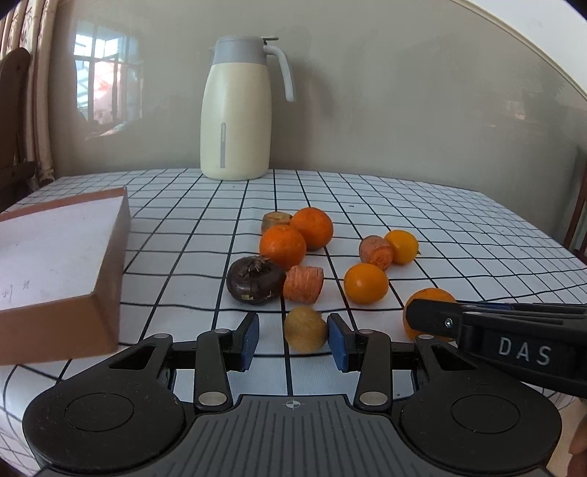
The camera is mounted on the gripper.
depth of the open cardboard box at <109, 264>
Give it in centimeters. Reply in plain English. 16.3cm from the camera.
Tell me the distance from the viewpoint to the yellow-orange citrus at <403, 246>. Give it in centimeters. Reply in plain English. It's 24.6cm away.
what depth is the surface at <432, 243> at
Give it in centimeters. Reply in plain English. Its depth is about 31.1cm.
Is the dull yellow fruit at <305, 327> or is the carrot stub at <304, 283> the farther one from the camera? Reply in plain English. The carrot stub is more distant.
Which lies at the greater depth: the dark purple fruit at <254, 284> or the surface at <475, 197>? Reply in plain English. The surface at <475, 197>, by depth.
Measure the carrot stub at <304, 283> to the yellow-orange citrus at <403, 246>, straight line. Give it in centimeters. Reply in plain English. About 11.6cm, straight-line.
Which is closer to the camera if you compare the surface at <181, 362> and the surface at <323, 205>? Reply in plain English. I'd say the surface at <181, 362>.
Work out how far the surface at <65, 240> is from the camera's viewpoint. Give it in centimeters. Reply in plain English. Looks like 23.6cm.
